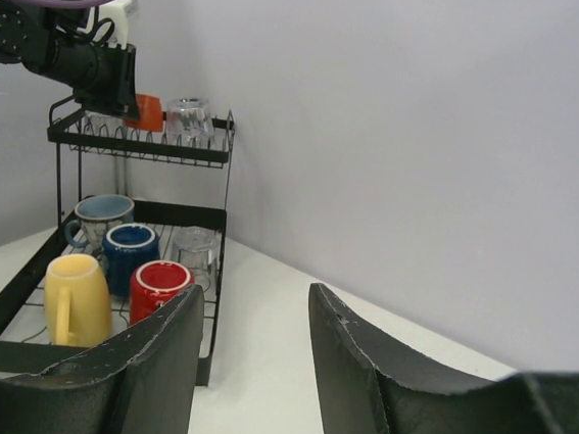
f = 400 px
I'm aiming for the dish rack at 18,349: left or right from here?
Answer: left
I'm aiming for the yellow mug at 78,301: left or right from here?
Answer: left
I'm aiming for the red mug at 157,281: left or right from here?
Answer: left
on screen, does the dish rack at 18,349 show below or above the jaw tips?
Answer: below
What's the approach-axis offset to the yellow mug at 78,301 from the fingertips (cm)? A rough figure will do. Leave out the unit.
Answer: 17
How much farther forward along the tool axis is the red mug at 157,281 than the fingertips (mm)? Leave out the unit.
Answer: 210
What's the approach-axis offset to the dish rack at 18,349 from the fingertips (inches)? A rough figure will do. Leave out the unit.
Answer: 4
